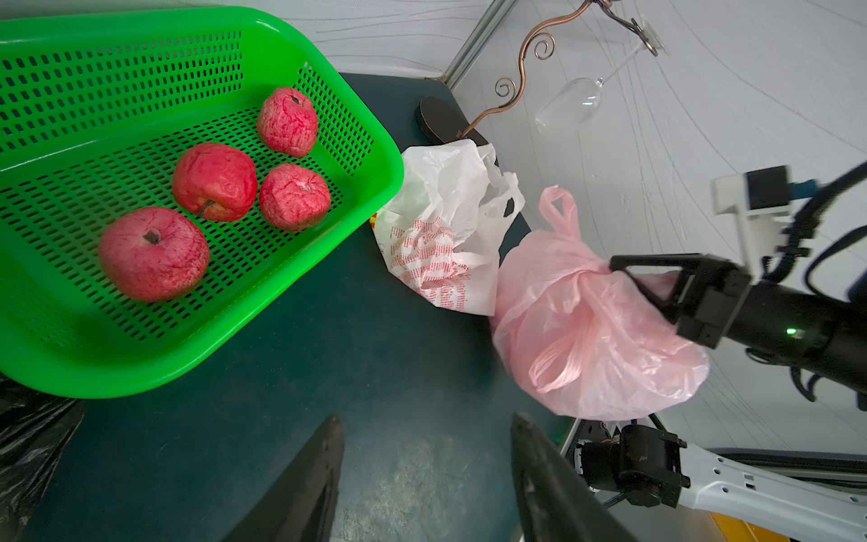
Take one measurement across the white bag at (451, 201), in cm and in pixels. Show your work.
Physical size ≈ 22.9 cm
Opposite edges: (425, 298), (469, 140)
Size in pixels = √((469 - 425)² + (298 - 140)²) = 164 px
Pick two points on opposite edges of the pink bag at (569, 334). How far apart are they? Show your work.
Physical size ≈ 16.5 cm
Opposite edges: (515, 381), (632, 281)
Size in pixels = √((632 - 515)² + (381 - 281)²) = 154 px
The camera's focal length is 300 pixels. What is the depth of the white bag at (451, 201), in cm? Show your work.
Depth = focal length · physical size / size in pixels = 300 · 22.9 / 164 = 41.9 cm
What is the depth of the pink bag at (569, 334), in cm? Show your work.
Depth = focal length · physical size / size in pixels = 300 · 16.5 / 154 = 32.1 cm
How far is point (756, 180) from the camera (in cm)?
25.1
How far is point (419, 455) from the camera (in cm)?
36.8
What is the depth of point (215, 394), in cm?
28.2
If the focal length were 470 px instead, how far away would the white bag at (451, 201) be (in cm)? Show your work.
Depth = focal length · physical size / size in pixels = 470 · 22.9 / 164 = 65.6 cm
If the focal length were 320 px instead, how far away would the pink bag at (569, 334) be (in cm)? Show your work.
Depth = focal length · physical size / size in pixels = 320 · 16.5 / 154 = 34.3 cm
